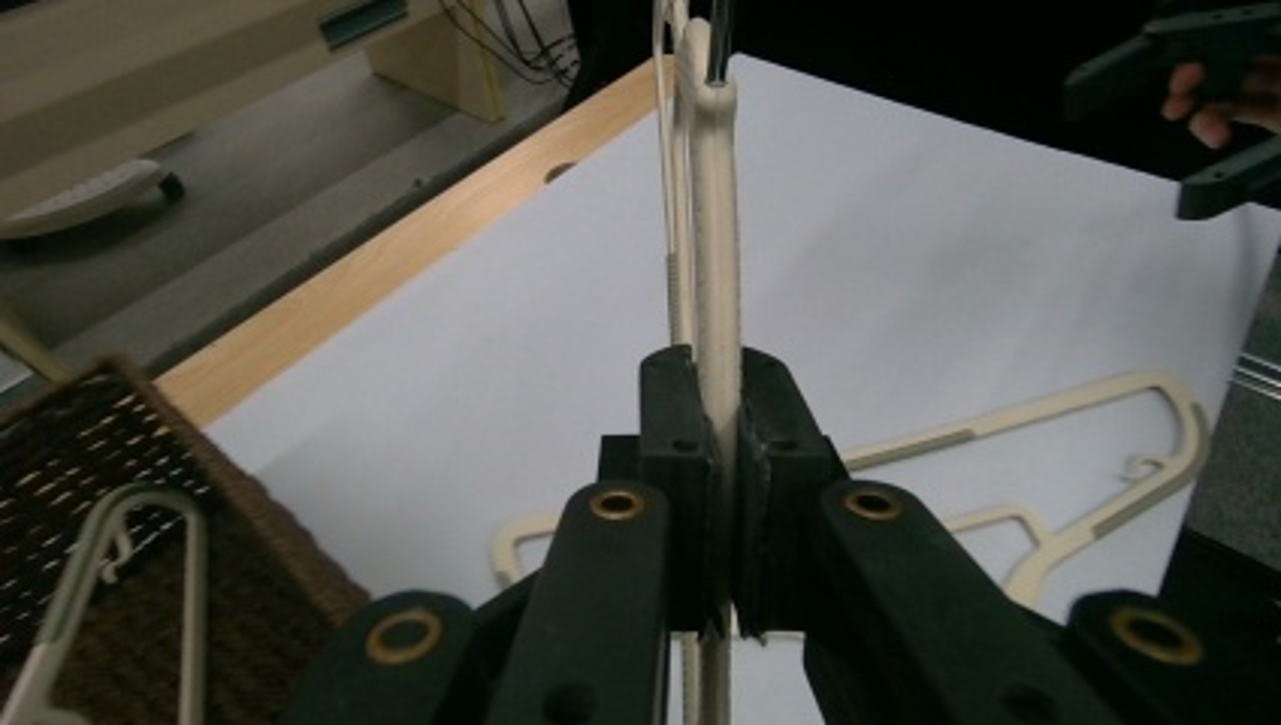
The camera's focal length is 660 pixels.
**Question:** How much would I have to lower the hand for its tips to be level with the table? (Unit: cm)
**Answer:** The drop is 24cm.

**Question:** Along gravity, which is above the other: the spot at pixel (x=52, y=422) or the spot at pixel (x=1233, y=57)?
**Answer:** It's the spot at pixel (x=1233, y=57).

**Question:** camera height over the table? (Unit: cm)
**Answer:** It's 34cm up.

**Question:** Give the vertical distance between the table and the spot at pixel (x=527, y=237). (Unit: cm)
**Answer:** Its height is 0cm.

